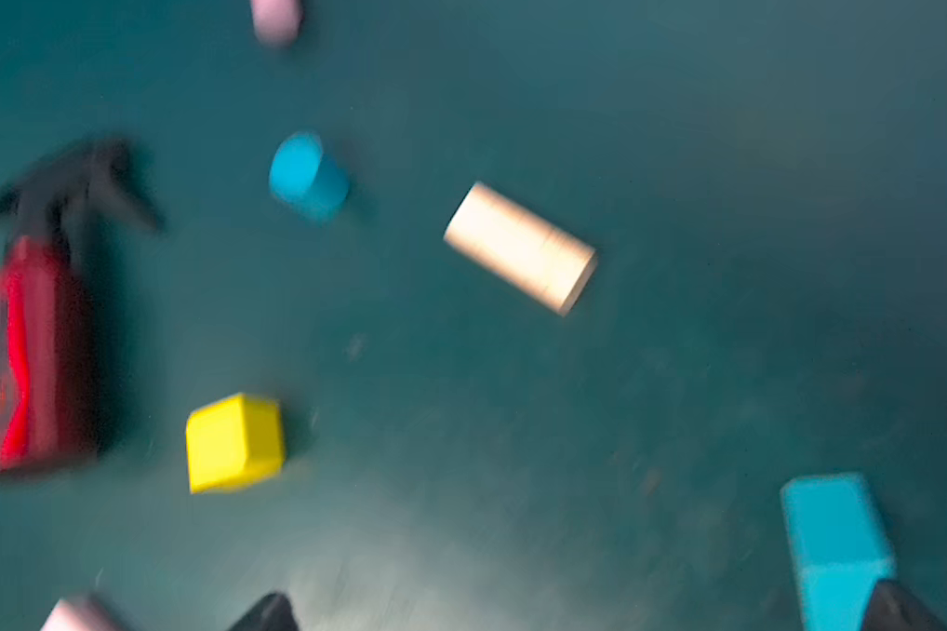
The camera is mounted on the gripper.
**Question:** If you index the photo as a matrix with rows counted from the top, does the pale-blue cube near 840,544 sit in an earlier row than the red spray bottle near 40,385?
A. yes
B. no
**Answer:** B

**Question:** If a cloth were dragged sideways across the view toward the right, which would be the final one it met, the pale-blue cube near 840,544 or the red spray bottle near 40,385?
A. the red spray bottle
B. the pale-blue cube
**Answer:** B

**Question:** If the gripper moves left in the camera's view, relative to the pale-blue cube near 840,544 is it heading away from it or toward it?
A. toward it
B. away from it
**Answer:** B

**Question:** Hit the red spray bottle near 40,385 sideways toward the farthest side edge of the frame. Which way is that, left or right?
A. right
B. left
**Answer:** A

**Question:** After mirroring the image top-to-bottom, which would appear higher, the pale-blue cube near 840,544 or the red spray bottle near 40,385?
A. the red spray bottle
B. the pale-blue cube
**Answer:** B

